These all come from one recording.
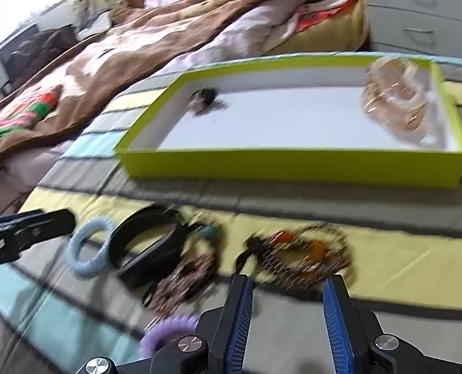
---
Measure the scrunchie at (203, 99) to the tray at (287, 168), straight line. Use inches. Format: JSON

{"value_in": 6.3}

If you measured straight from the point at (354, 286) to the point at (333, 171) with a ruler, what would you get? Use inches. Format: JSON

{"value_in": 3.1}

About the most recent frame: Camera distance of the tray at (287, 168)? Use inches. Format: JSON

{"value_in": 8.2}

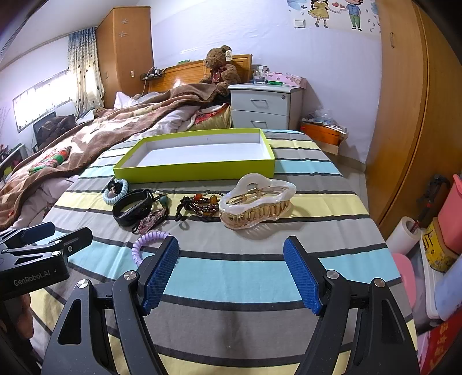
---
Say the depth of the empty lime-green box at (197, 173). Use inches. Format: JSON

{"value_in": 10.7}

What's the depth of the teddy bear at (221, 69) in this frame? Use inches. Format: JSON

{"value_in": 42.6}

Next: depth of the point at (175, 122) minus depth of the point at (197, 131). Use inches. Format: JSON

{"value_in": 17.3}

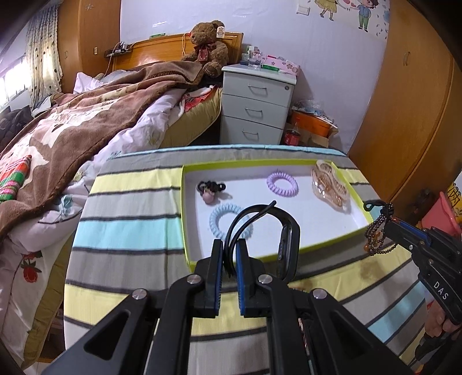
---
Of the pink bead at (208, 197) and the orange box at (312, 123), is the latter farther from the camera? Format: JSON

{"value": true}

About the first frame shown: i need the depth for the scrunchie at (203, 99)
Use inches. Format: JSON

{"value_in": 12.8}

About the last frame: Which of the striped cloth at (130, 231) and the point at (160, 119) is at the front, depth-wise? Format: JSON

{"value": "striped cloth at (130, 231)"}

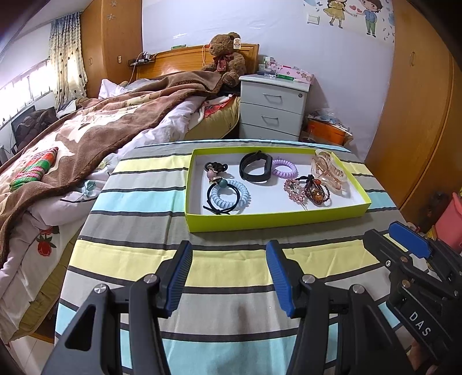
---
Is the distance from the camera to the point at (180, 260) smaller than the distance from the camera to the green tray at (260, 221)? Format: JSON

{"value": true}

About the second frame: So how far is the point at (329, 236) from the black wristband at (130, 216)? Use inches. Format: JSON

{"value_in": 9.6}

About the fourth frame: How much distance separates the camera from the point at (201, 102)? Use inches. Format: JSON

{"value_in": 33.5}

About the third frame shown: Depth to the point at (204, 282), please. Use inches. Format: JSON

{"value_in": 3.1}

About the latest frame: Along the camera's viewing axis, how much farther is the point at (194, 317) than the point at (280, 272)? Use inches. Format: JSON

{"value_in": 2.3}

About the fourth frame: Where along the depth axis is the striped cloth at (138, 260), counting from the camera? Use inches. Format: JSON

{"value_in": 7.2}

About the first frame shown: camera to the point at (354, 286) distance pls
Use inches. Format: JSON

{"value_in": 5.8}

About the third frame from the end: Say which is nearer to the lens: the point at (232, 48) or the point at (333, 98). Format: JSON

{"value": "point at (333, 98)"}

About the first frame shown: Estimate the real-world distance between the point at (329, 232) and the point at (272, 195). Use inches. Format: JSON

{"value_in": 2.0}

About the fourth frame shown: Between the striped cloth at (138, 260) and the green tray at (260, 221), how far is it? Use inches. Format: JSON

{"value_in": 6.0}

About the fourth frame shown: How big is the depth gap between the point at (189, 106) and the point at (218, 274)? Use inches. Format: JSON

{"value_in": 21.7}

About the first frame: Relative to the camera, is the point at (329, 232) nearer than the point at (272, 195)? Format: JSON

{"value": true}

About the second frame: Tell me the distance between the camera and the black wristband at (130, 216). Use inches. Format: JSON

{"value_in": 7.9}

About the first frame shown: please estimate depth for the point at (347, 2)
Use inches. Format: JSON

{"value_in": 34.8}

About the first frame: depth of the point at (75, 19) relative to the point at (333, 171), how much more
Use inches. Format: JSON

{"value_in": 76.9}

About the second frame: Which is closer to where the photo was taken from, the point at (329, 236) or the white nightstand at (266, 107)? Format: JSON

{"value": "point at (329, 236)"}

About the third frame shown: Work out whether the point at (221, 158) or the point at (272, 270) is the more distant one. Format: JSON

{"value": "point at (221, 158)"}

